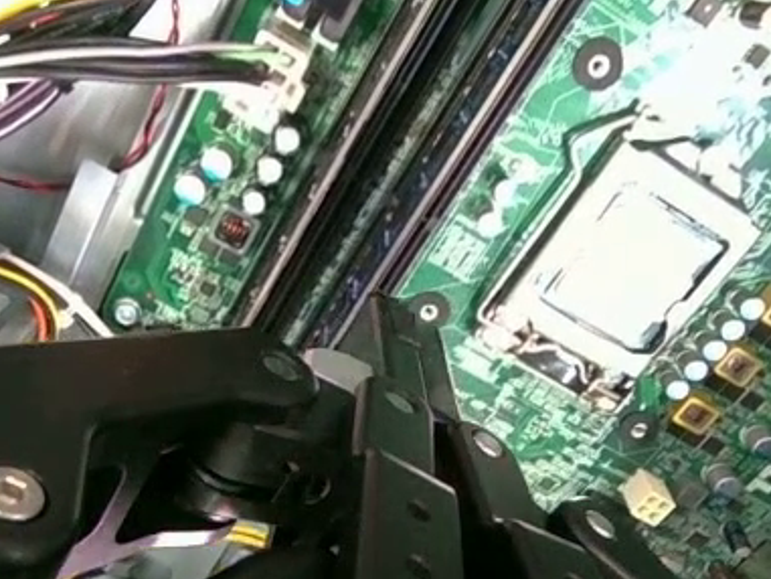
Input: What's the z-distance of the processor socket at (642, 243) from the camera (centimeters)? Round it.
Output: 21
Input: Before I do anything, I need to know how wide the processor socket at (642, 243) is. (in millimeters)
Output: 64
